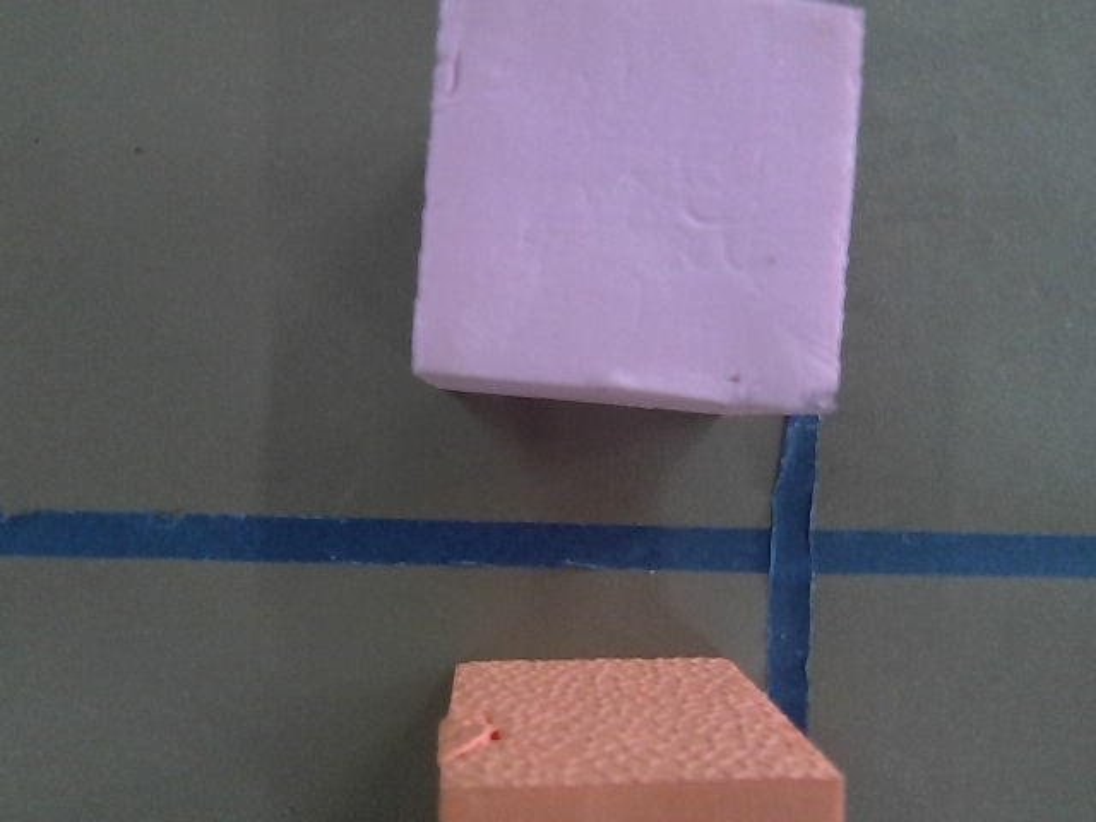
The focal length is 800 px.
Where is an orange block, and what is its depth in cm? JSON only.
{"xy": [634, 745], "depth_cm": 12.7}
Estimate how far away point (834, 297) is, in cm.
11.6
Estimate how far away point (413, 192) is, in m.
0.170
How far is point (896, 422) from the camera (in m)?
0.178
